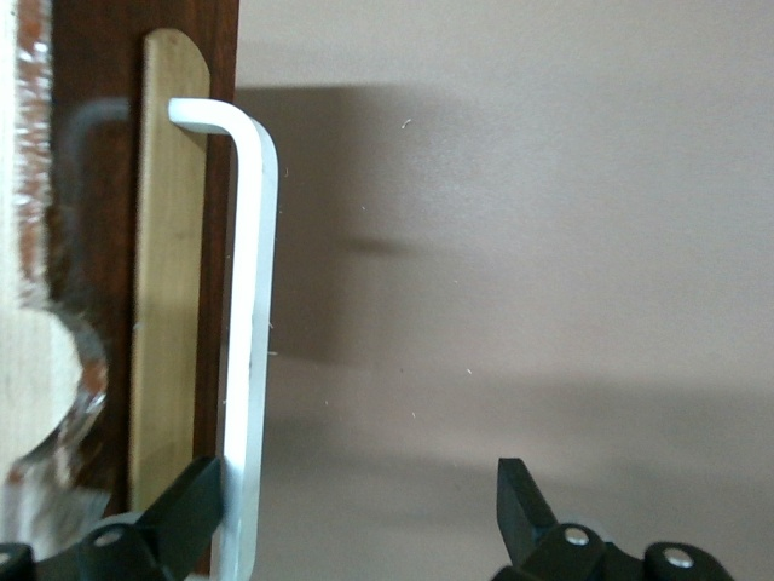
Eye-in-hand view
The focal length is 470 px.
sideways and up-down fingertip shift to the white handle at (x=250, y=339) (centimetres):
3.2 to the left / 5.1 up
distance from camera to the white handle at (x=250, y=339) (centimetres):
14.2
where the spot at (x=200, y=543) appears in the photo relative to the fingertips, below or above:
below
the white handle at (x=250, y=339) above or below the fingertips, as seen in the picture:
above
